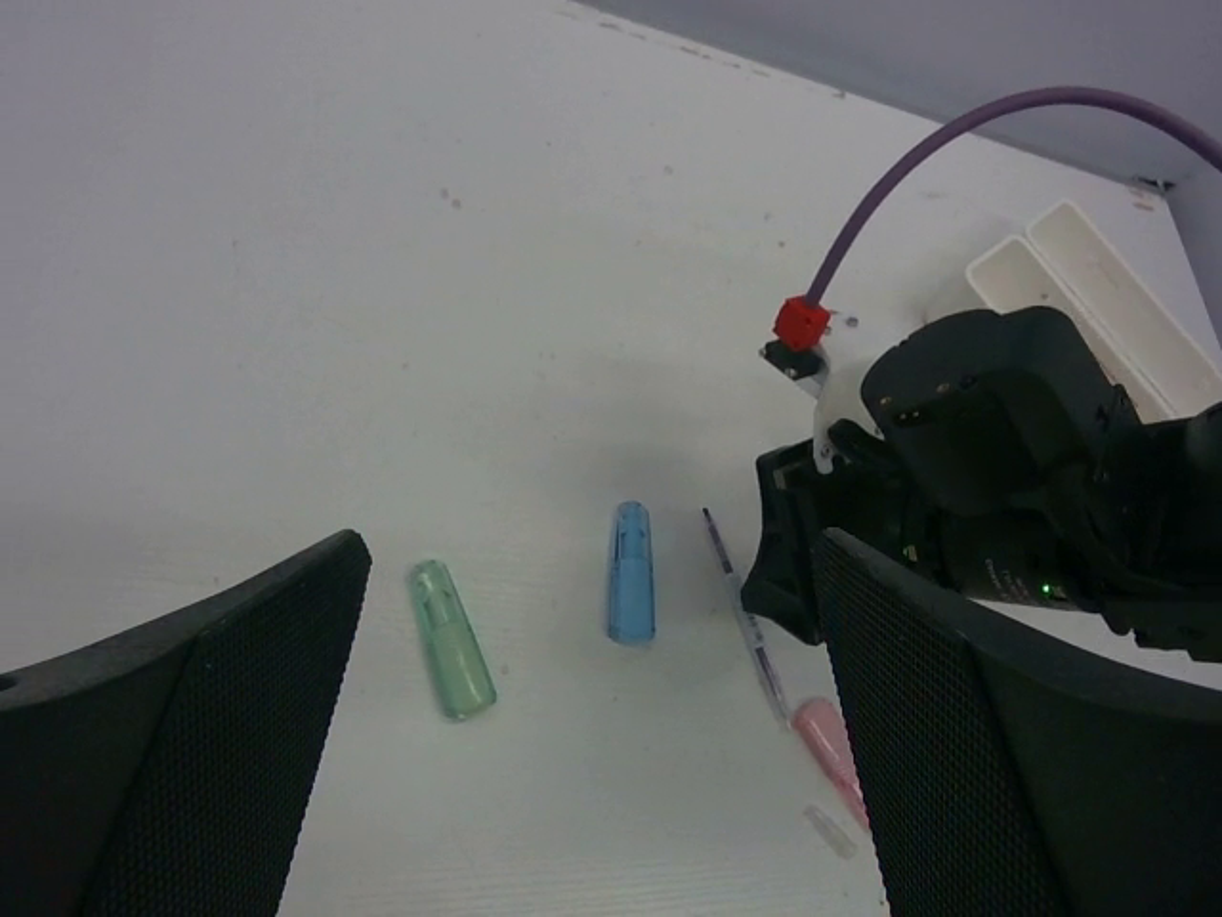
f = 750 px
Input: Does a 4 cm opening suffice to grasp the green marker seen at (453,640) across its width?
Output: yep
Input: If you measured the green marker seen at (453,640) with a tape, what would you get along its longest side?
Output: 8.3 cm
Input: The green marker seen at (453,640) is how far from the camera?
Output: 38.9 cm
